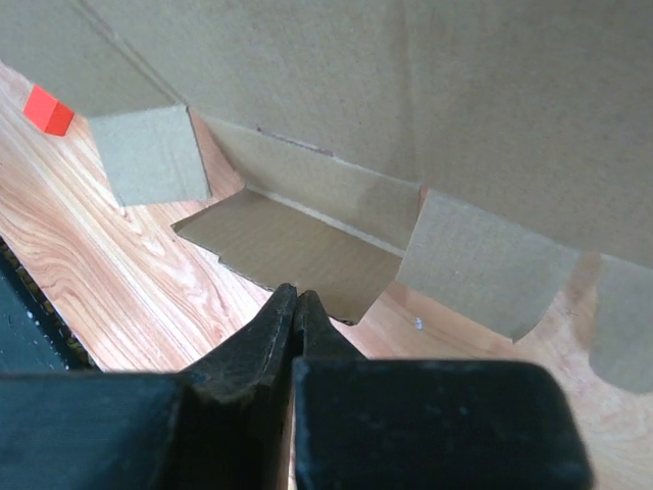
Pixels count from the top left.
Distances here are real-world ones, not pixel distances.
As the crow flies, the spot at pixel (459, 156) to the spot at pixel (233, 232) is 4.0 inches.
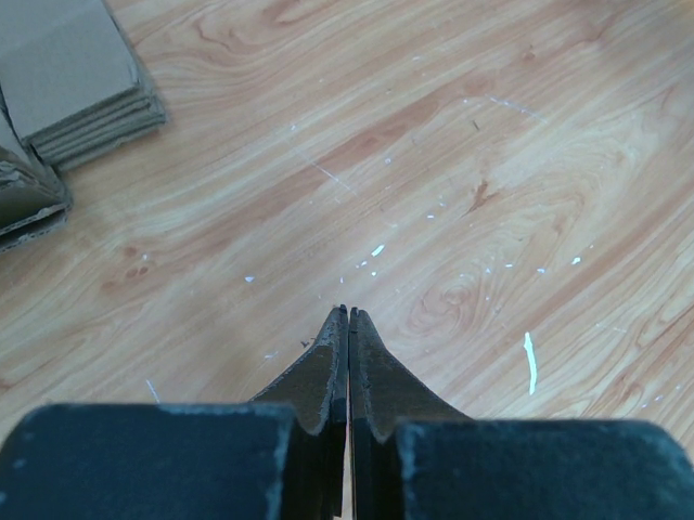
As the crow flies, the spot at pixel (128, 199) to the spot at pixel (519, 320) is 8.6 inches.
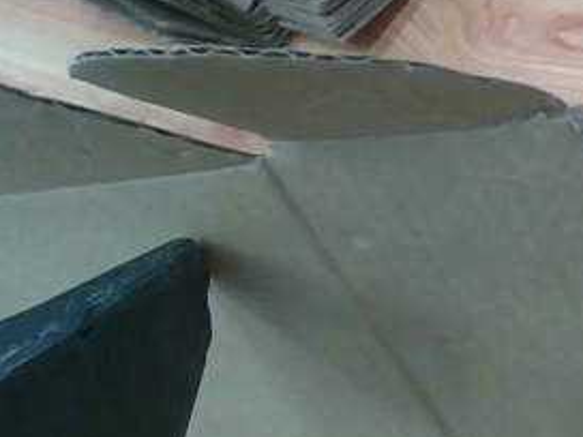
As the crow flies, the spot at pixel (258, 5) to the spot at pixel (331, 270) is 12.7 inches.
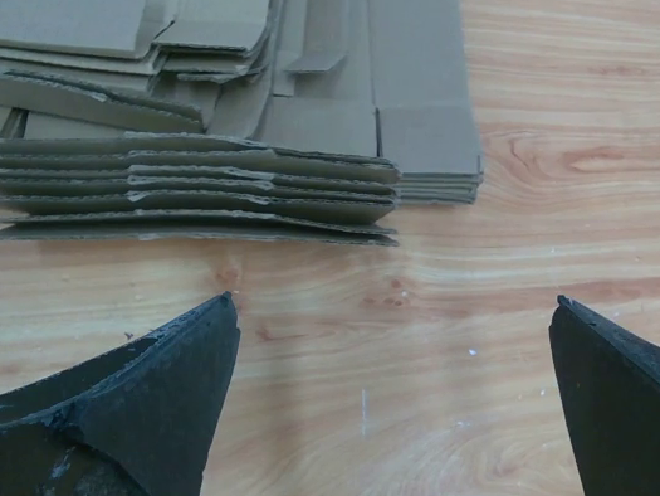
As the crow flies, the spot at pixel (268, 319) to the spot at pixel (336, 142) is 4.0 inches.
